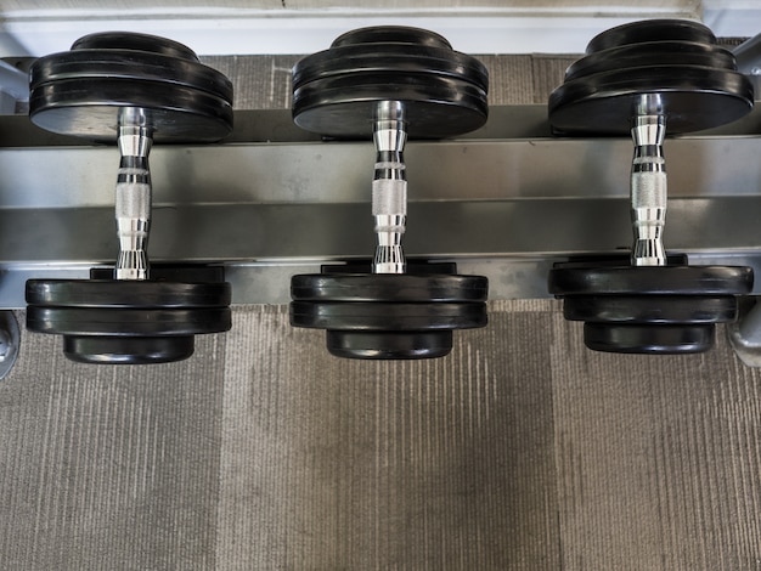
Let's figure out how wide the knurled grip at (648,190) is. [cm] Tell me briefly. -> Probably around 3.2 centimetres.
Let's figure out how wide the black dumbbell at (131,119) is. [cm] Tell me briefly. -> Probably around 16.7 centimetres.
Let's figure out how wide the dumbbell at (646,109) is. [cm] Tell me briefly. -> Probably around 17.0 centimetres.
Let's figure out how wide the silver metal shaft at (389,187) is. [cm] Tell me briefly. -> Probably around 3.0 centimetres.
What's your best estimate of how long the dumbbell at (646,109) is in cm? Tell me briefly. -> Looks like 28.9 centimetres.
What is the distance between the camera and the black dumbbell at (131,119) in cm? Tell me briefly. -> The black dumbbell at (131,119) sits about 75.6 centimetres away.
